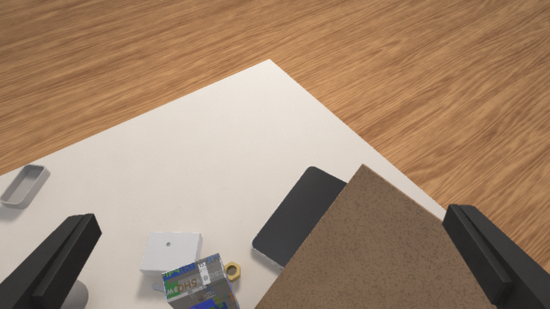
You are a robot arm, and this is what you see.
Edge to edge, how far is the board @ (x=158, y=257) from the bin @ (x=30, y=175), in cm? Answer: about 19.3 centimetres
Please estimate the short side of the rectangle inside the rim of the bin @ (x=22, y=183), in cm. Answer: about 3.1 centimetres
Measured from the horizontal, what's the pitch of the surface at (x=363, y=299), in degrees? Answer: about 40°
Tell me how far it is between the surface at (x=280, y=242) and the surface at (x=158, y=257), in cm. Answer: about 14.6 centimetres
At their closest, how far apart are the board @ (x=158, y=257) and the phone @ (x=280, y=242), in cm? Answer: about 6.2 centimetres
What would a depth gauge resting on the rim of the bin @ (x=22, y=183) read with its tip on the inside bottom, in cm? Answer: about 1.2 centimetres
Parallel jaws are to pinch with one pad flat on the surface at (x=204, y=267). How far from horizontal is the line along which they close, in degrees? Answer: about 90°
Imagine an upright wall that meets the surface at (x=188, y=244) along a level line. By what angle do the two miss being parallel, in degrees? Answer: about 90°
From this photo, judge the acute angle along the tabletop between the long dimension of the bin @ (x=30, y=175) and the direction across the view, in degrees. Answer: about 81°
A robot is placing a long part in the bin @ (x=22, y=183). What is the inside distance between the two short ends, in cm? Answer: about 6.2 centimetres
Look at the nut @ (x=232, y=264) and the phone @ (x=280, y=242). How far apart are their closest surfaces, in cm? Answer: about 2.5 centimetres
